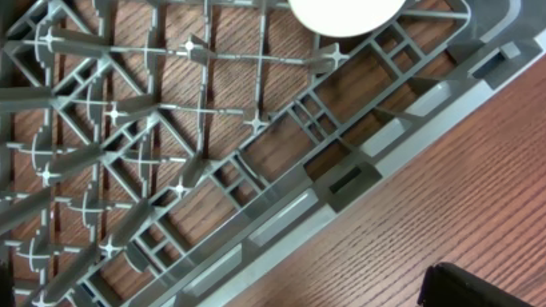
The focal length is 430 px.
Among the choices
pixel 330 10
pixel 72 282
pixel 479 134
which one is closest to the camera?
pixel 330 10

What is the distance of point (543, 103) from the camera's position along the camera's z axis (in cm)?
32.8

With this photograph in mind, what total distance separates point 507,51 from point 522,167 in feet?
0.44

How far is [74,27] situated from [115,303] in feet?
0.68

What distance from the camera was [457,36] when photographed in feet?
0.97

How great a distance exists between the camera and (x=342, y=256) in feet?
1.11

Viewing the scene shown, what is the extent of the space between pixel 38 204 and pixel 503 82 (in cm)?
28.6

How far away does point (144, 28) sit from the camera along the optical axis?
0.976 feet

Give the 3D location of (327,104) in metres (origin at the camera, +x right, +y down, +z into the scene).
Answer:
(0.038, -0.035, 0.313)

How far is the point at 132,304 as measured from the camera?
1.027 ft

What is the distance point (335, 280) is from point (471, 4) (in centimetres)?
21.3

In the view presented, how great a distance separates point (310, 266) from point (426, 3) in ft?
0.67

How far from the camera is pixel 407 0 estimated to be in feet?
0.81

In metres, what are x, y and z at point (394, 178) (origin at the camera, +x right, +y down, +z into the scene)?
(0.087, 0.017, 0.331)

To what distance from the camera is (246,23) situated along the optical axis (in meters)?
0.30

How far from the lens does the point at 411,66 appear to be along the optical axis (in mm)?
304

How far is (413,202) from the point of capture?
13.17 inches

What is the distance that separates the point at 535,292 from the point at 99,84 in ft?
1.16

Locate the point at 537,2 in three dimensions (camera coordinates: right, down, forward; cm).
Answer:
(13.4, -7.8, 23.5)

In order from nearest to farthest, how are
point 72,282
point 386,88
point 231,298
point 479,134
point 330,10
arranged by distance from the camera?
1. point 330,10
2. point 231,298
3. point 72,282
4. point 386,88
5. point 479,134

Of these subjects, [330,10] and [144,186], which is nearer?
[330,10]

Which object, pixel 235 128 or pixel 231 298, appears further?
pixel 235 128

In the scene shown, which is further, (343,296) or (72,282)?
(343,296)
